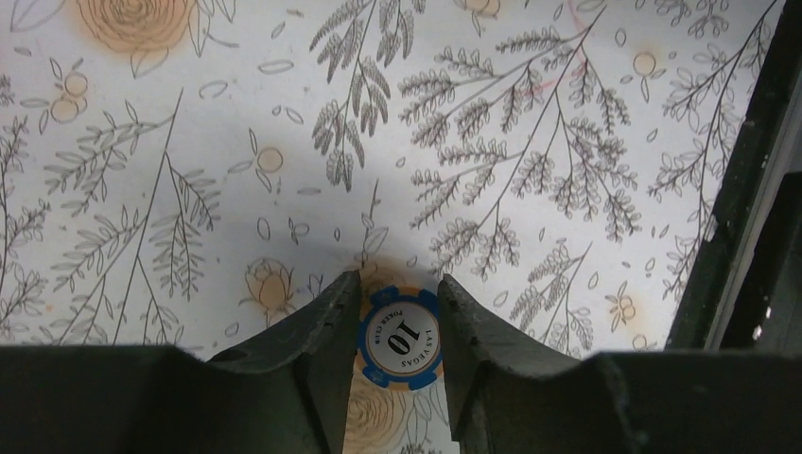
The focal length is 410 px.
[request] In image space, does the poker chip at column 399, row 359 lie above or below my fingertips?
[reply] below
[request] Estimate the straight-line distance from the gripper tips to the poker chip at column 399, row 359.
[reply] 2.8 cm
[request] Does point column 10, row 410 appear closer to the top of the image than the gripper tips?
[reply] no
